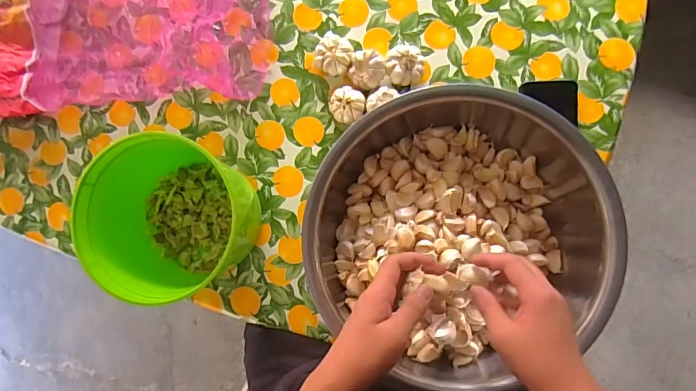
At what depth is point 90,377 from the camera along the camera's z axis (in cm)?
146.5

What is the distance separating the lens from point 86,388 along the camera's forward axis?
1.46m

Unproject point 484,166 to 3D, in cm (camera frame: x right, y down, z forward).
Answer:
(19.2, -4.0, 61.1)

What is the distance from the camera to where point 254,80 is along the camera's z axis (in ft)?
2.27

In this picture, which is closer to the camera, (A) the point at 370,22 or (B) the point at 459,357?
(B) the point at 459,357

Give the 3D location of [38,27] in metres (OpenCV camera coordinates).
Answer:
(-0.516, -0.281, 0.724)

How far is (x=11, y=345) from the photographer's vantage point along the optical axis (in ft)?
4.84

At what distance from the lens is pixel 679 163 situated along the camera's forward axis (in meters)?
1.27

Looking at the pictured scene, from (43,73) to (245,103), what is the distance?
13.14 inches

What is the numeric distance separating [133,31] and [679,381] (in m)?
1.61

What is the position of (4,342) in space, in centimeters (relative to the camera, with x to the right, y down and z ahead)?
(-116.6, 50.0, 147.1)

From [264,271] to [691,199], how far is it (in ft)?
4.19

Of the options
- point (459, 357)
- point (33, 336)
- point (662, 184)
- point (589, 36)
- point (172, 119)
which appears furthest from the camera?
point (33, 336)

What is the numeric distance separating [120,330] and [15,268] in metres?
0.43

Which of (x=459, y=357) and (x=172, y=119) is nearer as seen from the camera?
(x=459, y=357)

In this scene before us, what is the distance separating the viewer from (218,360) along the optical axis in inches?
54.27

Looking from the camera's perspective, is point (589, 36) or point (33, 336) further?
point (33, 336)

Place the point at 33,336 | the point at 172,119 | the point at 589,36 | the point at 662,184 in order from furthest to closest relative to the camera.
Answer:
1. the point at 33,336
2. the point at 662,184
3. the point at 172,119
4. the point at 589,36

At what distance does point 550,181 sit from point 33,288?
5.392 feet

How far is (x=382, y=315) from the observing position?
1.395 feet

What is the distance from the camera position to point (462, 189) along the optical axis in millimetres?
575

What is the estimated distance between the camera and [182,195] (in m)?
0.66

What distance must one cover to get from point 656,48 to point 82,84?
148.2cm
